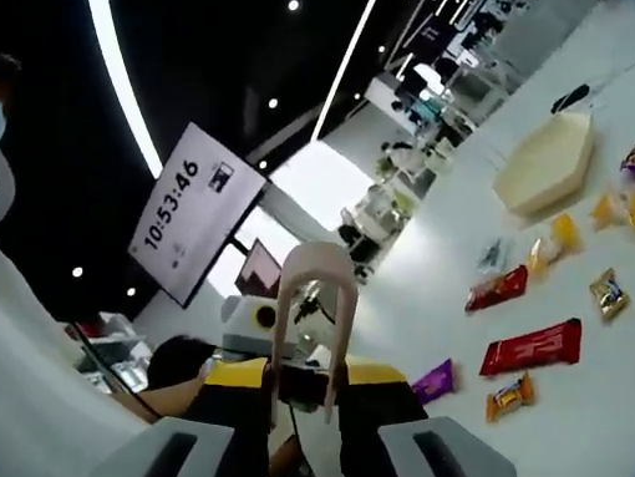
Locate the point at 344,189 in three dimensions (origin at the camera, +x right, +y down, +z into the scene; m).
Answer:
(0.565, -1.015, 5.443)

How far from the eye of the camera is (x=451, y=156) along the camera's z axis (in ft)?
3.113

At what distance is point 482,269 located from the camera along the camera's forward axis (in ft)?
0.946

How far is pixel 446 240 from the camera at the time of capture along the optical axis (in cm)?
49.0

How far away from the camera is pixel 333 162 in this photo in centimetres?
562.3

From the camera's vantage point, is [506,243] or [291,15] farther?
[291,15]

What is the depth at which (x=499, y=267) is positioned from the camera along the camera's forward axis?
26.5 centimetres

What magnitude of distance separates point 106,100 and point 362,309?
2480mm

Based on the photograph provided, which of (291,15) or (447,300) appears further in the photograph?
(291,15)

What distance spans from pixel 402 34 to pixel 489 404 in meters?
6.618

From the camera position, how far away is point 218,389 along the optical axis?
0.070m

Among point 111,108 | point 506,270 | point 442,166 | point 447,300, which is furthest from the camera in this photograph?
point 111,108

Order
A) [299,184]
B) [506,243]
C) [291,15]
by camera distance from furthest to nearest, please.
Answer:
1. [299,184]
2. [291,15]
3. [506,243]

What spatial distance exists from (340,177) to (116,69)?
4.837 metres

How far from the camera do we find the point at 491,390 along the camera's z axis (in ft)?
0.521

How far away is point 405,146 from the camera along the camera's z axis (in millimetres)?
3284

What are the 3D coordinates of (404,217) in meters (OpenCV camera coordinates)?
(1.470, -0.355, 4.298)

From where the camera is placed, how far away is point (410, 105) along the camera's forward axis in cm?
363.5

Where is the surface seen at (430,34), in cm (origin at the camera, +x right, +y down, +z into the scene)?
(123.5, -217.0, 199.0)

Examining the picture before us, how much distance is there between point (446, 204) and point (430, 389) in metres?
0.549

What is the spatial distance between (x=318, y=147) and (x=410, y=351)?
5.816 metres

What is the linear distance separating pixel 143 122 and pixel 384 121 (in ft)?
18.652

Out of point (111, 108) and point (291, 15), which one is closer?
point (111, 108)
